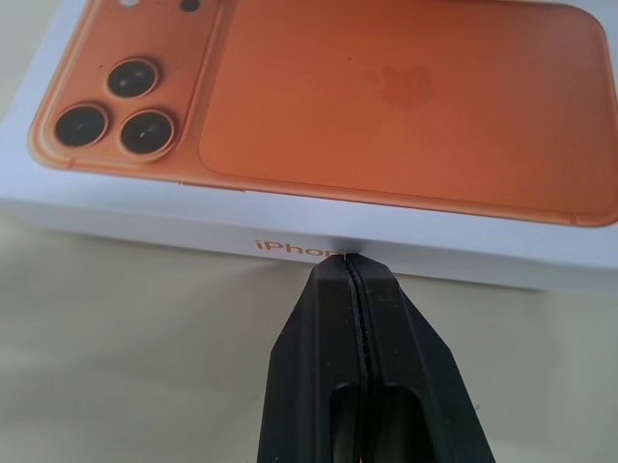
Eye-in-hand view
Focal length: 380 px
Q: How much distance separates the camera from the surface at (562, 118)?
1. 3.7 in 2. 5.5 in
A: 1.
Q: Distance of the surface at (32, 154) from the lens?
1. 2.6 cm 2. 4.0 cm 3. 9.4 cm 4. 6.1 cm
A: 3.
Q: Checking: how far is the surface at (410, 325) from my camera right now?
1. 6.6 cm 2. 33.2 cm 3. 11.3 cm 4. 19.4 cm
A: 1.
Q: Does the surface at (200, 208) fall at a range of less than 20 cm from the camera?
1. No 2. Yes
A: 2.
